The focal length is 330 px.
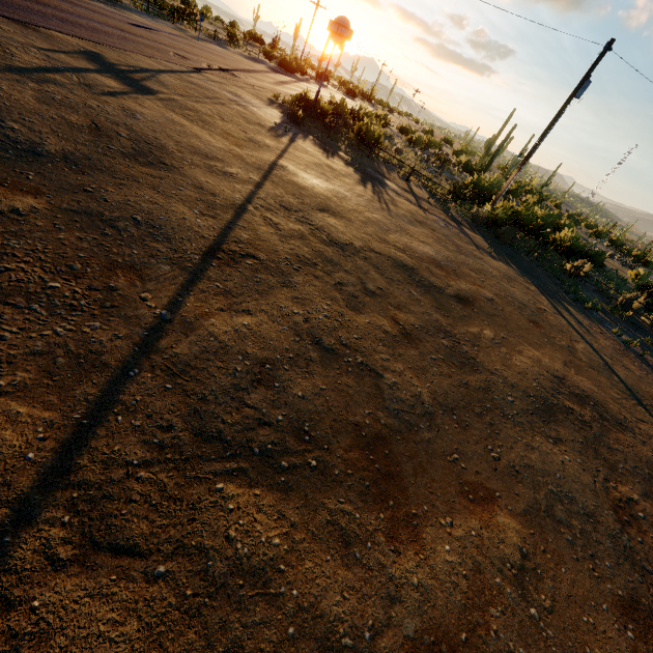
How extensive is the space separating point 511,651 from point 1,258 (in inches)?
244

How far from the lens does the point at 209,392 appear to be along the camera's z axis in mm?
3423

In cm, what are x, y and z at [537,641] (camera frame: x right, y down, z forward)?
(190, 283, 301)

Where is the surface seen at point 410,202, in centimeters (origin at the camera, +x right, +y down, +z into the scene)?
(368, -540, 1444)

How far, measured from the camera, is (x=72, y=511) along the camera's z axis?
2301 mm

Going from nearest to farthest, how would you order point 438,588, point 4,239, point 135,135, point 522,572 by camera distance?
point 438,588 → point 522,572 → point 4,239 → point 135,135

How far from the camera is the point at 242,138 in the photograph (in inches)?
410

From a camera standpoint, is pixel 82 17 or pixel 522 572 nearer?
pixel 522 572

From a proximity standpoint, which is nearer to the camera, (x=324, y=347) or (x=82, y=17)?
(x=324, y=347)

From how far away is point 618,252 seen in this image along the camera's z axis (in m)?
54.7

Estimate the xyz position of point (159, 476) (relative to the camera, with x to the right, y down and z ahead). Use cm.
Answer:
(-136, 121, 268)

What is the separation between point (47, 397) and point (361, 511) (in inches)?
116

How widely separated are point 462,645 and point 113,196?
6.91 m

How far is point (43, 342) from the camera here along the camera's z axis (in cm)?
308

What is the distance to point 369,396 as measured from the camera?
4421 millimetres

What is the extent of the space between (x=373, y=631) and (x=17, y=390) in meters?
3.41

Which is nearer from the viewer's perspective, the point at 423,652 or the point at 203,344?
the point at 423,652

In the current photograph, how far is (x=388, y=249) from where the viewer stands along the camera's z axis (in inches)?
334

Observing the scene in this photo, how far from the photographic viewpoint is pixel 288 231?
6.95 meters

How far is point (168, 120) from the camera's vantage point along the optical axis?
28.0ft

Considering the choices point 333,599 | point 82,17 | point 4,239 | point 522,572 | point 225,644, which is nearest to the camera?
point 225,644

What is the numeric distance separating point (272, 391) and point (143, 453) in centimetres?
140

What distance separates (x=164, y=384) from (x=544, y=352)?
844 centimetres
